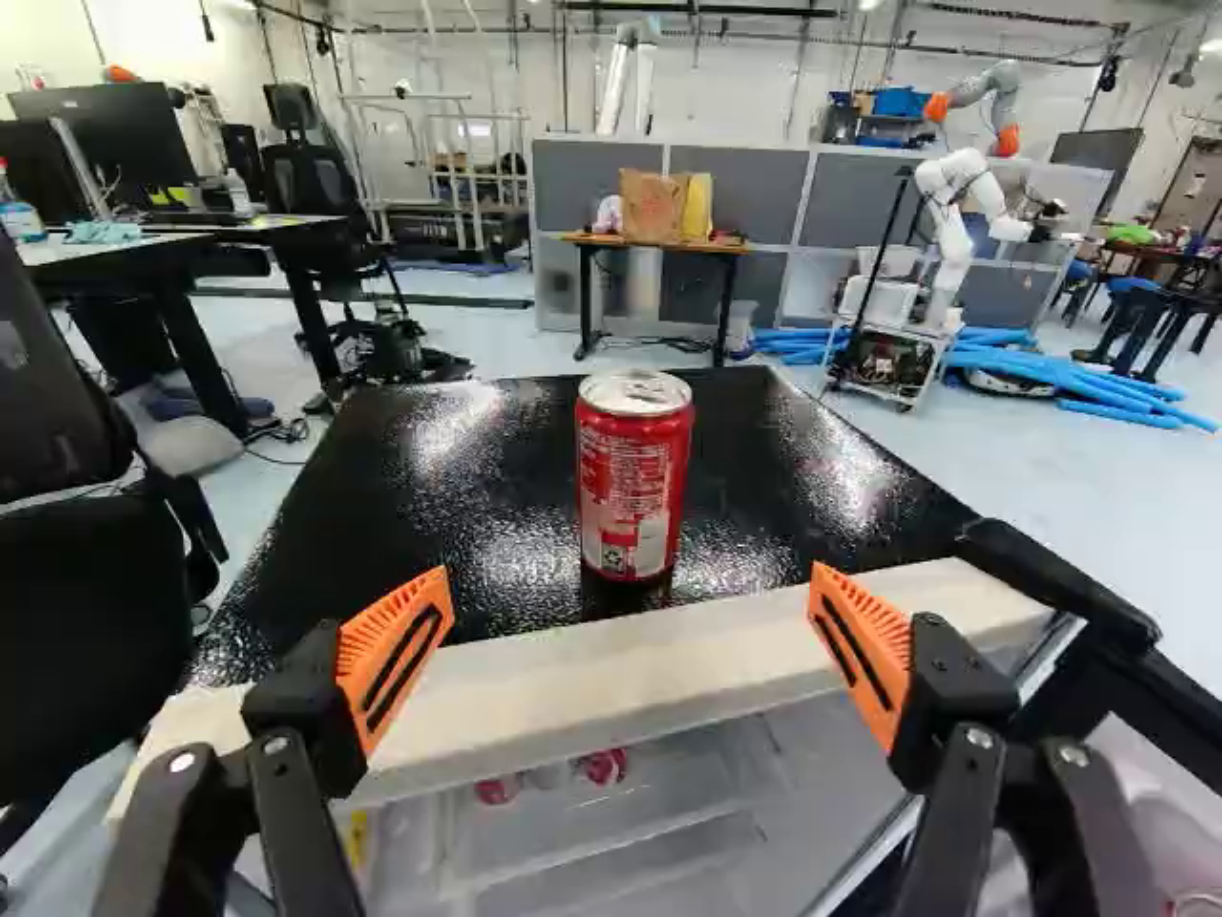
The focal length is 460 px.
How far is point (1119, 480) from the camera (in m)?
1.985
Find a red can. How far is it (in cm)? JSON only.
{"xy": [634, 480], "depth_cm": 21.2}
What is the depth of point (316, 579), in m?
0.247
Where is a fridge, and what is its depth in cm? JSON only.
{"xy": [461, 488], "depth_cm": 32.3}
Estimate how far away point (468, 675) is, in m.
0.200
